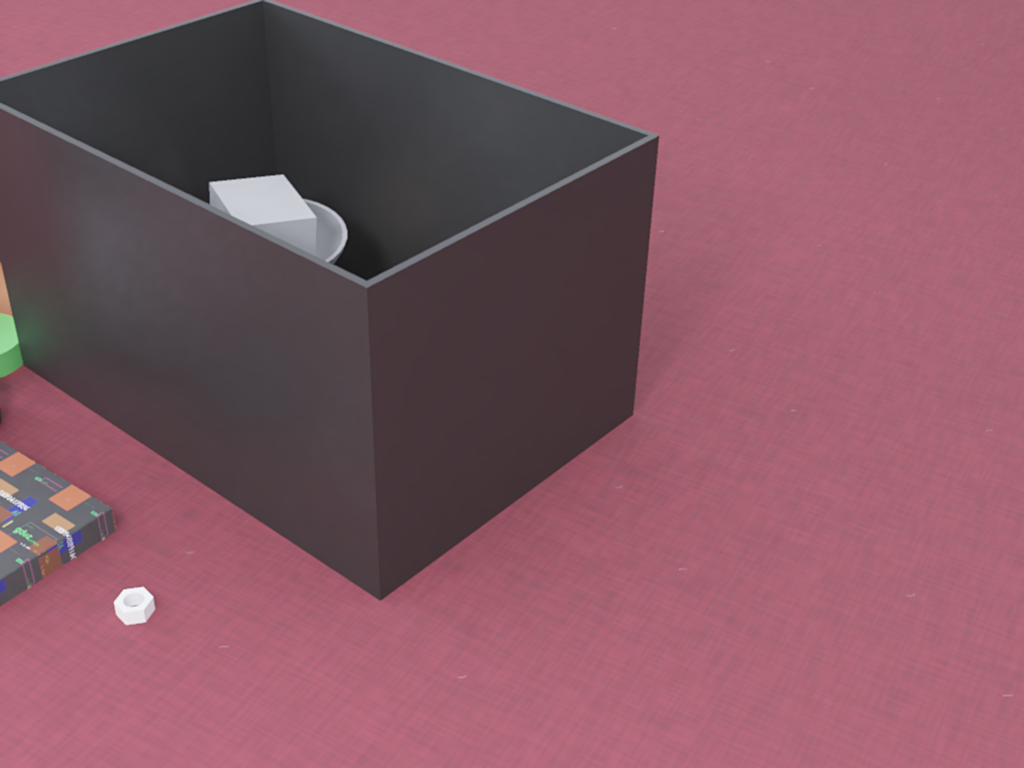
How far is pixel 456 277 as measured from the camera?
2.428ft

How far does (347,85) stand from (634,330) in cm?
30.0

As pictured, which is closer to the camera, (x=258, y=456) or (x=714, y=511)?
(x=258, y=456)

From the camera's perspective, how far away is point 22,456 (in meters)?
0.884

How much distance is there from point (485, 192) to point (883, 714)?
17.91 inches

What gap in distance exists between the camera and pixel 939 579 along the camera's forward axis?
32.93 inches

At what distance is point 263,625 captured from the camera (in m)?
0.789

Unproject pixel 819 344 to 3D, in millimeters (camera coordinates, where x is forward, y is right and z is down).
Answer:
(1059, 244, -31)

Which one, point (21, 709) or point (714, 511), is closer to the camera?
point (21, 709)

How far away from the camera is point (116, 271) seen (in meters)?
0.850

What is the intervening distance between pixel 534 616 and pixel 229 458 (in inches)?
8.77

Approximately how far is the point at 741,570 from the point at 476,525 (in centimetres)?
17.1

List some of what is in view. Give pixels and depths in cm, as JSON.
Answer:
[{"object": "nut", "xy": [132, 600], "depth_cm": 79.8}]

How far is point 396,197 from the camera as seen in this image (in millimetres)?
1037

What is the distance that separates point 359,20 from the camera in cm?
164.6

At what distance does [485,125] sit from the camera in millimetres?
940

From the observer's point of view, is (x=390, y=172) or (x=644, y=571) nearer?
(x=644, y=571)

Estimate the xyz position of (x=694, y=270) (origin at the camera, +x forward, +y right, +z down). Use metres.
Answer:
(1.152, 0.158, -0.098)
